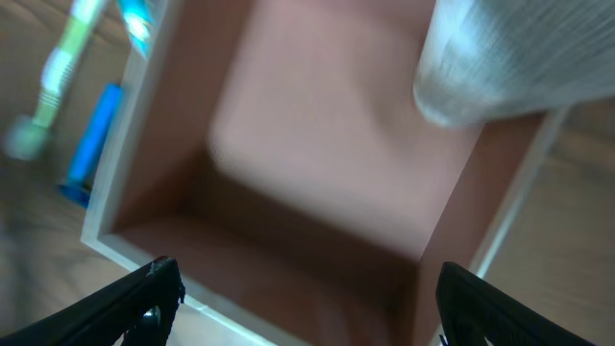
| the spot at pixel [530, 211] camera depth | 7.9 inches |
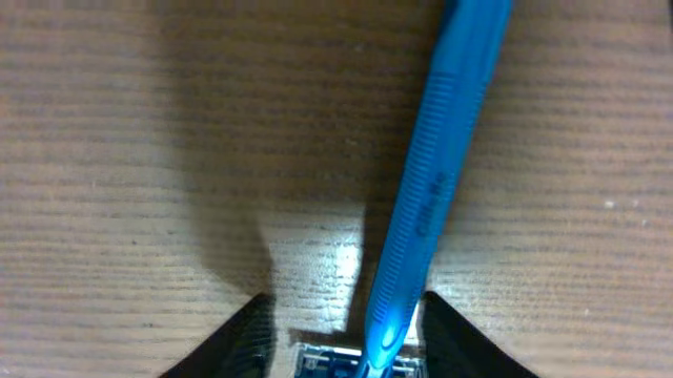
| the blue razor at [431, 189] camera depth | 2.8 inches |
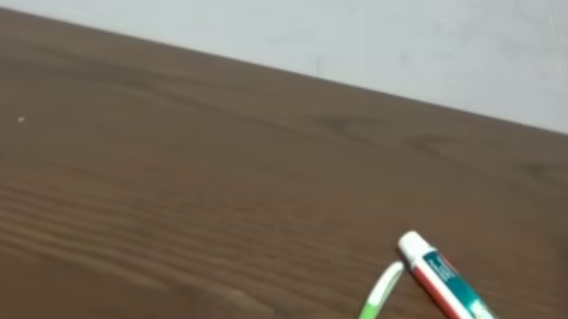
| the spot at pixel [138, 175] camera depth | 16.5 inches |
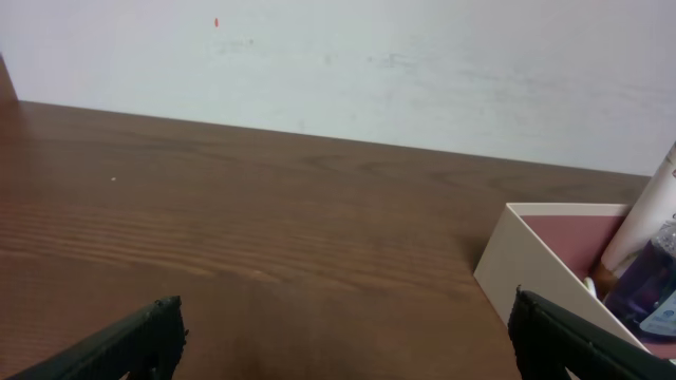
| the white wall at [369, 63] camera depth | 21.9 inches |
